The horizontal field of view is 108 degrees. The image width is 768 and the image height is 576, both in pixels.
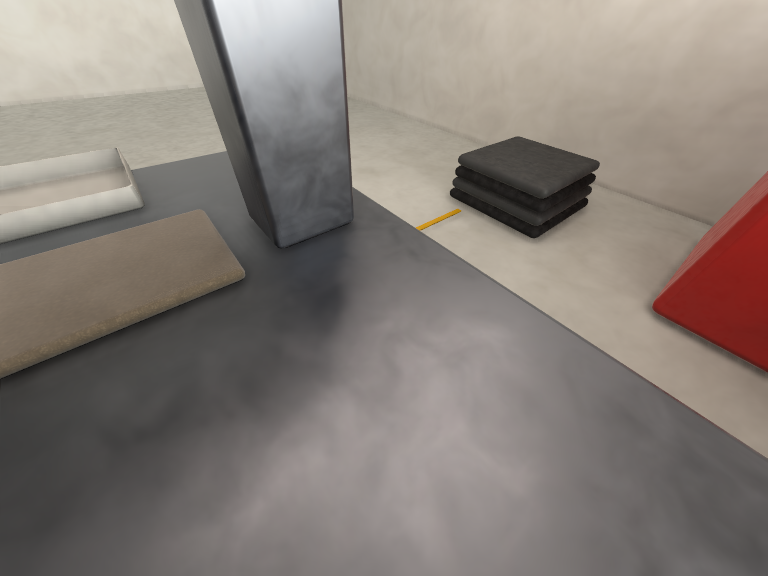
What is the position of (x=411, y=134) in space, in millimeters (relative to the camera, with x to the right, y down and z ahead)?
(339, -1894, 3476)

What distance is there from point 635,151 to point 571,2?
4.161 feet

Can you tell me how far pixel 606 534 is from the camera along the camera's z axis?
0.661 ft

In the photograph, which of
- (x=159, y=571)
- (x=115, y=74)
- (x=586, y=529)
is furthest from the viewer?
(x=115, y=74)

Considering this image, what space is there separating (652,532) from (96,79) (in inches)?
272.33

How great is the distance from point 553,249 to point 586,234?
14.50 inches

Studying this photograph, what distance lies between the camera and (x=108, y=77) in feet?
14.128

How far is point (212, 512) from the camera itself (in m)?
0.204

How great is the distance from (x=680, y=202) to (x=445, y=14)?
2892mm

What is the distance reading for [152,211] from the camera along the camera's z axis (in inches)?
19.26

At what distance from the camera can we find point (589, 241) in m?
1.946

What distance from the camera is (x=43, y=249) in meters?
0.409

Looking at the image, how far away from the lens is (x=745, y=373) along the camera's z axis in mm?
1253

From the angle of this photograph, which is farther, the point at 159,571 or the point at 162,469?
the point at 162,469

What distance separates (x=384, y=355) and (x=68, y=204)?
544 millimetres

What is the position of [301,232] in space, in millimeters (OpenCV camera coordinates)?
(-124, -83, 422)

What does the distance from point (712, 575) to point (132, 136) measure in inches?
183.67

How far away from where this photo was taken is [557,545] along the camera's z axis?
0.645 ft

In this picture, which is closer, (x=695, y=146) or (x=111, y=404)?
(x=111, y=404)

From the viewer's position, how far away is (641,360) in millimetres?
1286

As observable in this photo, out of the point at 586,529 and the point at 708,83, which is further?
the point at 708,83

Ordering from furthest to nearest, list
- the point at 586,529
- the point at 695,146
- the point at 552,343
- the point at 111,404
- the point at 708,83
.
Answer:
1. the point at 695,146
2. the point at 708,83
3. the point at 552,343
4. the point at 111,404
5. the point at 586,529

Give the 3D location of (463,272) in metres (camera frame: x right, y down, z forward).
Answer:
(0.112, -0.022, 0.398)
